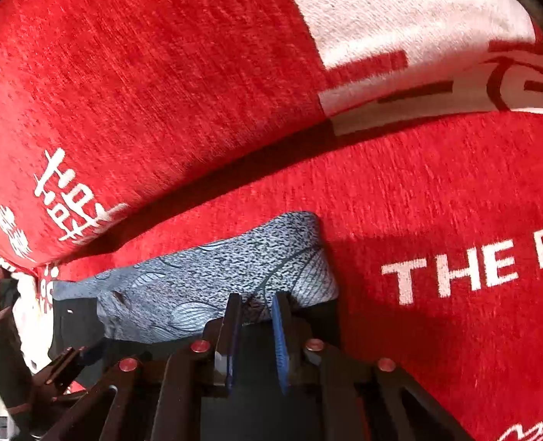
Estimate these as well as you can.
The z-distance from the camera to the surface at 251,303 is 13 cm.
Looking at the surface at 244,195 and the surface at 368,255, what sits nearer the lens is the surface at 368,255.
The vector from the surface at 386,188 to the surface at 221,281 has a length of 12 cm.
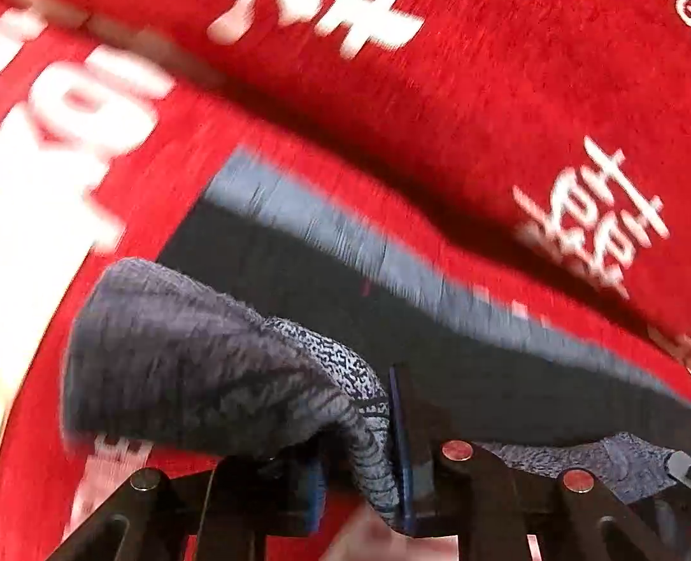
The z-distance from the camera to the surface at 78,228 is 21 cm.
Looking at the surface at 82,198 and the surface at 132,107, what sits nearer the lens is the surface at 82,198.
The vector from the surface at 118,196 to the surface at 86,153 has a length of 5 cm.
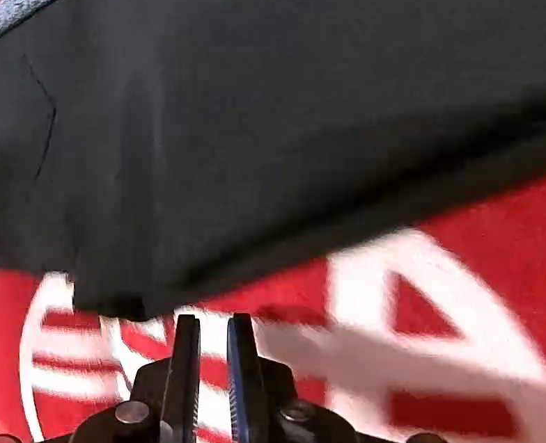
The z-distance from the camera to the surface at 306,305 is 13 cm.
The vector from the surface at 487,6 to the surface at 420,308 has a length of 9 cm.
